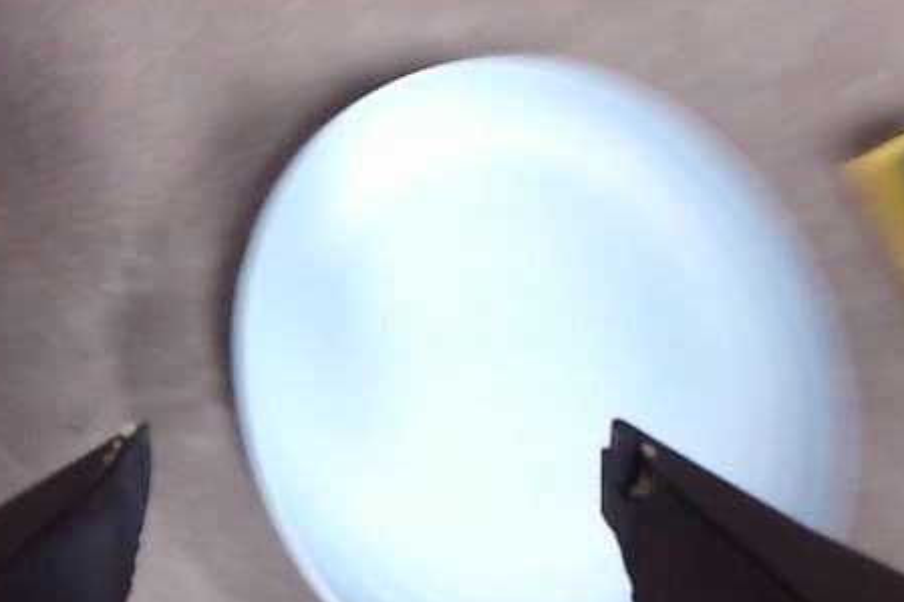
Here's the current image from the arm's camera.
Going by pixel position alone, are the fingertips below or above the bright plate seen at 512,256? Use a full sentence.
The fingertips appear below the bright plate seen at 512,256 in the shot.

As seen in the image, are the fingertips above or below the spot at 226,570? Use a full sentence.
In the image, the fingertips are above the spot at 226,570.

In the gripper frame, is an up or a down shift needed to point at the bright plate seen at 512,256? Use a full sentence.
For pointing at the bright plate seen at 512,256, the required vertical shift in the gripper frame is down.

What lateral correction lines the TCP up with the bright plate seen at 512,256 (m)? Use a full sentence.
The lateral shift required before the jaws line up with the bright plate seen at 512,256 is 0.046m to the right.

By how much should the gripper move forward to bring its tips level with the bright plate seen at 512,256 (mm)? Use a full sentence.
Along the gripper's pointing direction, the bright plate seen at 512,256 lies ahead of the fingertips by 178mm.

